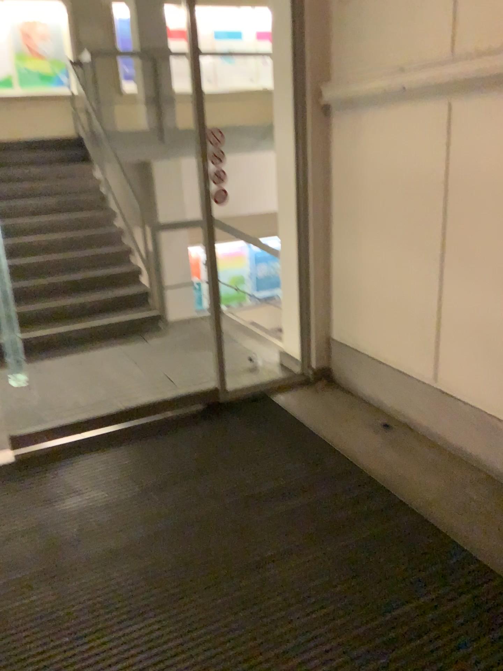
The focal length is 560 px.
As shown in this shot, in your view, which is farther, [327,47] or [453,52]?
[327,47]

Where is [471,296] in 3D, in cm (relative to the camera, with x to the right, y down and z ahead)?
(101, -15, 256)

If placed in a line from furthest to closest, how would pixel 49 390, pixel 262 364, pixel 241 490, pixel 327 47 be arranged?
1. pixel 262 364
2. pixel 49 390
3. pixel 327 47
4. pixel 241 490

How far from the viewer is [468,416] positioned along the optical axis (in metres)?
2.71

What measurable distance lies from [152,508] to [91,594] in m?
0.54

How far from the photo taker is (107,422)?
11.3 ft

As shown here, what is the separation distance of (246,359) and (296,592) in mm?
2301

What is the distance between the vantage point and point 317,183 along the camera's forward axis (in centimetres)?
342

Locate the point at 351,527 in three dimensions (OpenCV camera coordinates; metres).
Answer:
(0.42, 0.84, 2.35)

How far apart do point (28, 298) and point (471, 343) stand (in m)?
3.80

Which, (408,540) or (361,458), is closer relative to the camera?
(408,540)

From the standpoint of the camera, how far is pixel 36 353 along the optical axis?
4648mm

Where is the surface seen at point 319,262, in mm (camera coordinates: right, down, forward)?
(439, -418, 3527)

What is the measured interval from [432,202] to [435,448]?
4.15 ft

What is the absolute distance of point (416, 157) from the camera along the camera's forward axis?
2703 millimetres

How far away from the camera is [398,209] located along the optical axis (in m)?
2.89

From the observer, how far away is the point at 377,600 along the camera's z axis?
1947 millimetres

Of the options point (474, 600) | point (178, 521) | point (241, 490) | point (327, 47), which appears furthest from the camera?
point (327, 47)

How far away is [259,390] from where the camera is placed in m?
3.74

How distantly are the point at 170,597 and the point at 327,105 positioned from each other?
2711mm

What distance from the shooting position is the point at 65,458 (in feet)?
9.98

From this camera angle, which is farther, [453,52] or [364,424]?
[364,424]

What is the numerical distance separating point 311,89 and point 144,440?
2259mm
